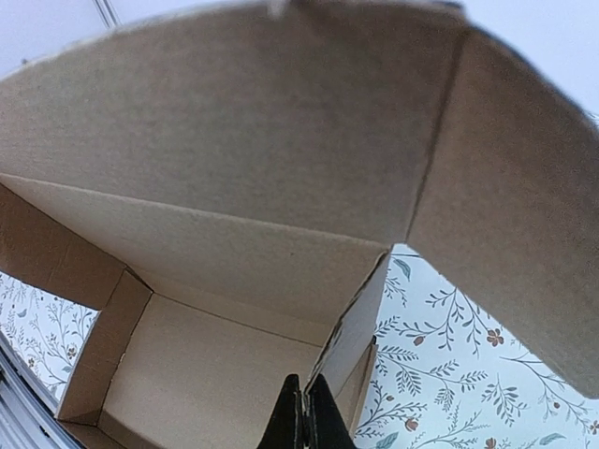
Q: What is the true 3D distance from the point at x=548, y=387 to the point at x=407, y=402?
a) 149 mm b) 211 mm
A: a
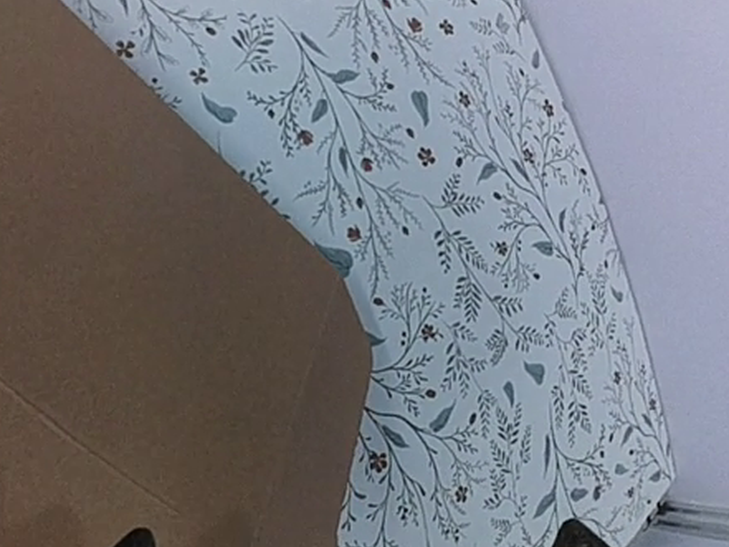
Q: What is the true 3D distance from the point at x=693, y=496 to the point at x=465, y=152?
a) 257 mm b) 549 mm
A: b
